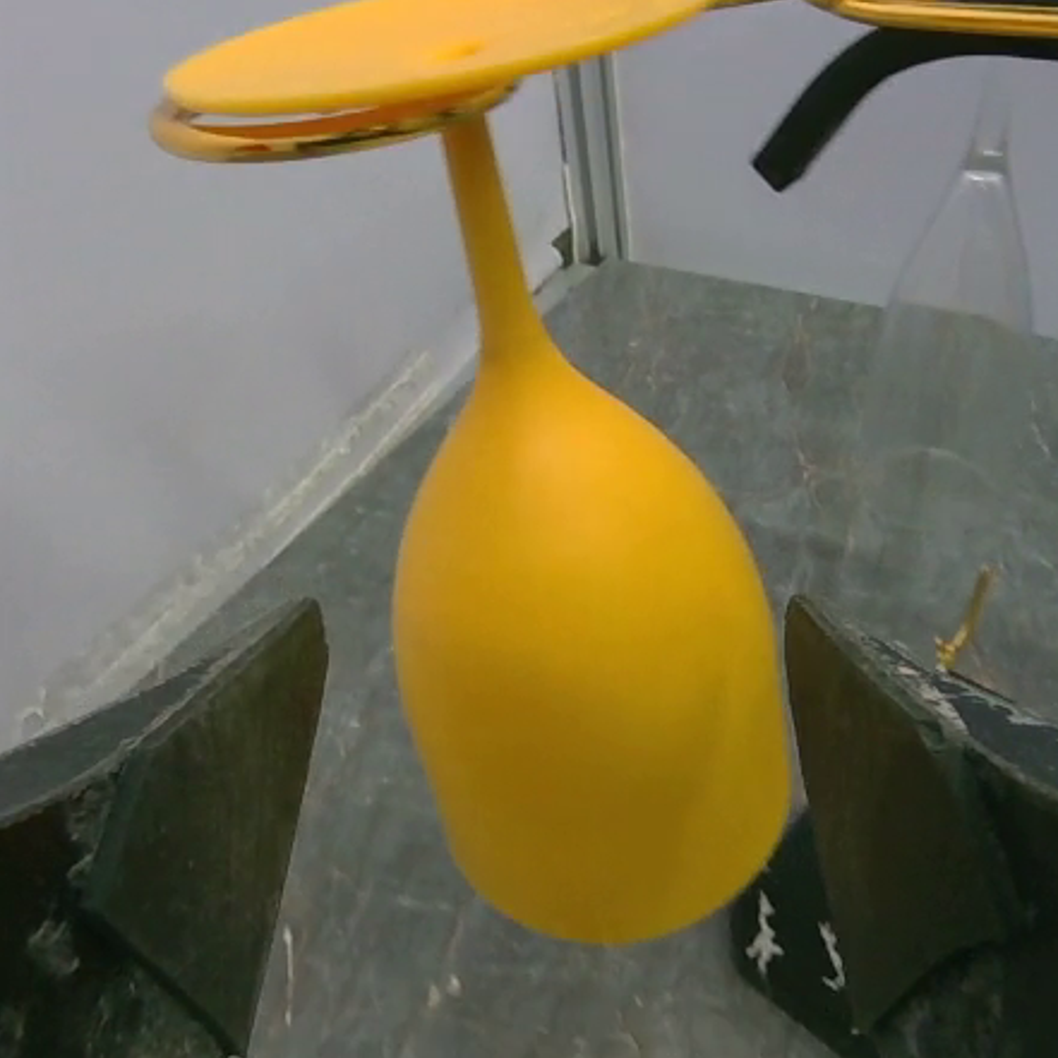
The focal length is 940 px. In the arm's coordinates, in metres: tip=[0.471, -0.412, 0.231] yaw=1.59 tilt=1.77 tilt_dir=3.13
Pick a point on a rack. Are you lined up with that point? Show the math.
Rack: at (1035, 13)
Spot straight below the gripper: (558, 644)
Error right in the image ≈ 0.089 m
Error up in the image ≈ 0.060 m
Image right, in the arm's axes = (cos(yaw), sin(yaw)) = (cos(1.59), sin(1.59)) = (-0.019, 1.000)
Image up, in the arm's axes = (-sin(yaw), cos(yaw)) = (-1.000, -0.019)
Move = error right * image right + error up * image up = 0.089 * (-0.019, 1.000) + 0.060 * (-1.000, -0.019) = (-0.062, 0.088) m
Target = tip + move = (0.471, -0.412) + (-0.062, 0.088) = (0.409, -0.324) m
Distance to move = sqrt((-0.062)^2 + 0.088^2) = 0.108 m
Lined up (within 0.02 m)? 0.108 >= 0.02, so no
